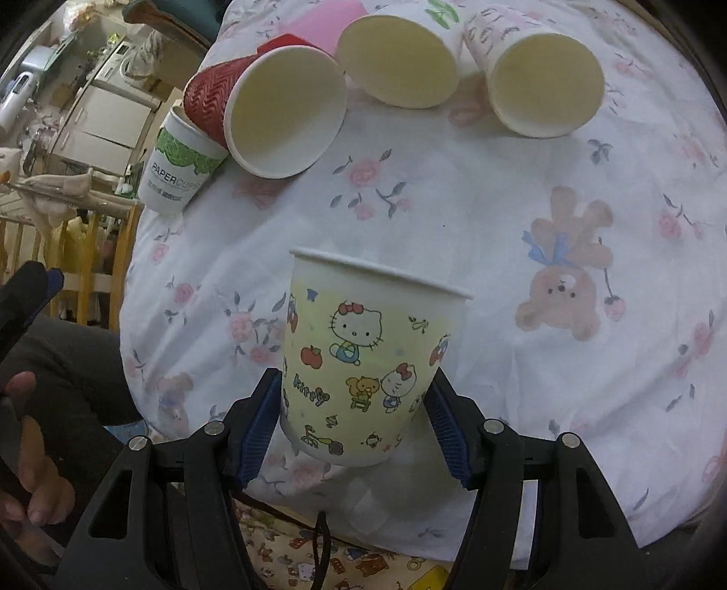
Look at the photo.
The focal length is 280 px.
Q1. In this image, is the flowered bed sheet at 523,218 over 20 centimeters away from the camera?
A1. no

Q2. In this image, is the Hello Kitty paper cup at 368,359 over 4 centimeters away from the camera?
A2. yes

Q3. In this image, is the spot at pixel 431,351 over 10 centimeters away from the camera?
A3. no

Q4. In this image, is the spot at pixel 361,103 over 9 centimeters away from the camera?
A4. yes

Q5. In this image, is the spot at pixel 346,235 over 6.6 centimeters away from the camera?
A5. yes

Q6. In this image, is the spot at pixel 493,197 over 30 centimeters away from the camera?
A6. no

